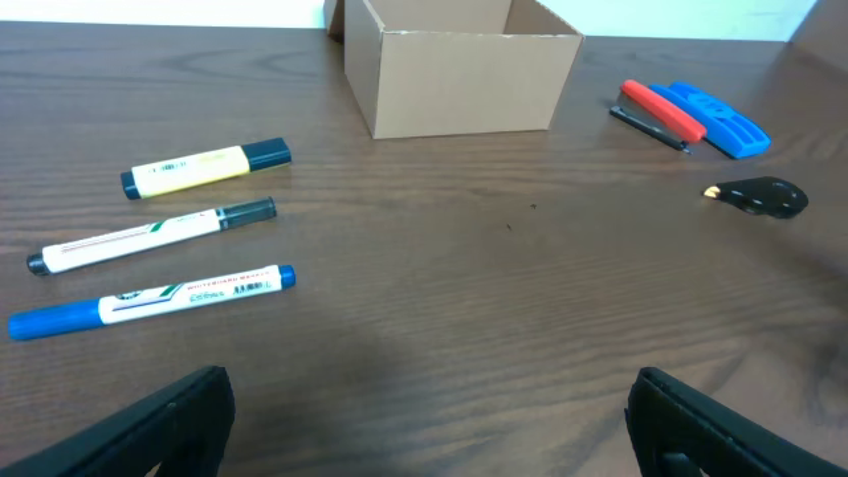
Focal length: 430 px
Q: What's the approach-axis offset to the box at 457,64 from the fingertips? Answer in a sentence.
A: In the pointing direction, the distance still to close between the jaws and the box at 457,64 is 31.5 cm.
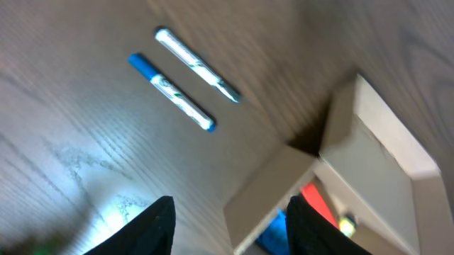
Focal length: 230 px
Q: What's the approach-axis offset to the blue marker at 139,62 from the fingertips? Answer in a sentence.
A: In the pointing direction, the distance still to close between the jaws and the blue marker at 139,62 is 22.3 cm.
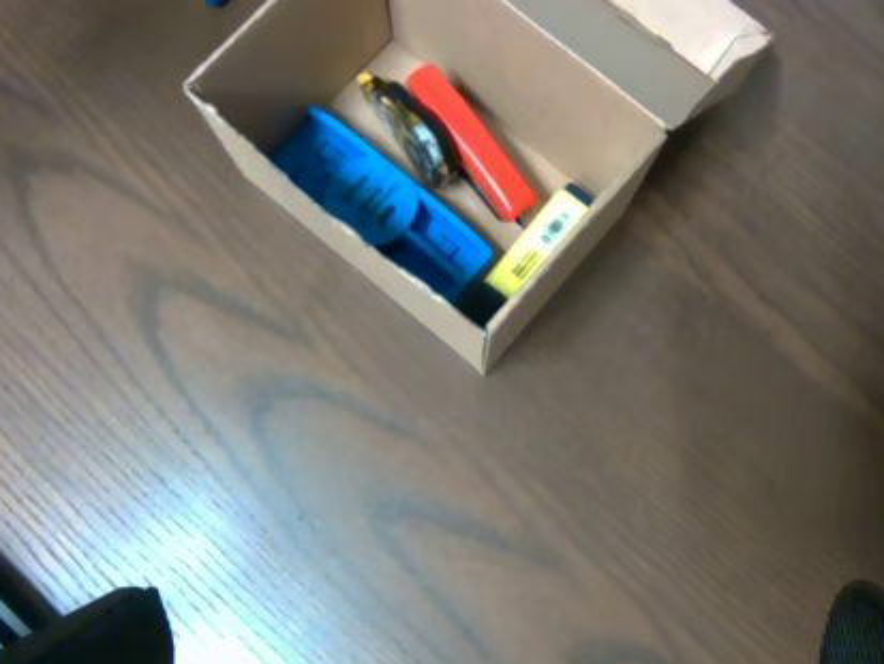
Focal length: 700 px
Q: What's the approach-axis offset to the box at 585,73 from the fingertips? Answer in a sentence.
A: In the pointing direction, the distance still to close between the jaws and the box at 585,73 is 29.8 cm.
